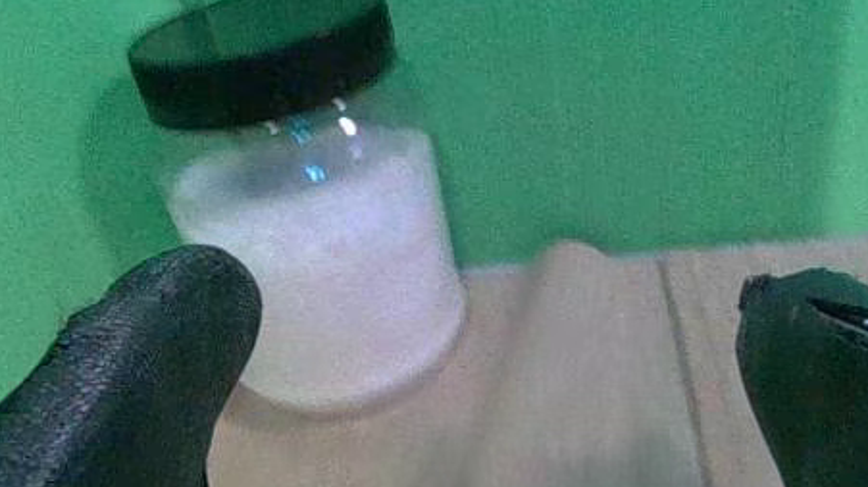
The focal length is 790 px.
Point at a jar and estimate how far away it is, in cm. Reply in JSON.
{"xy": [297, 168], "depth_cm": 28.4}
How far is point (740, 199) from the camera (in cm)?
36.4
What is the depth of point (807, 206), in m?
0.361
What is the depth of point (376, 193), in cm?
30.0
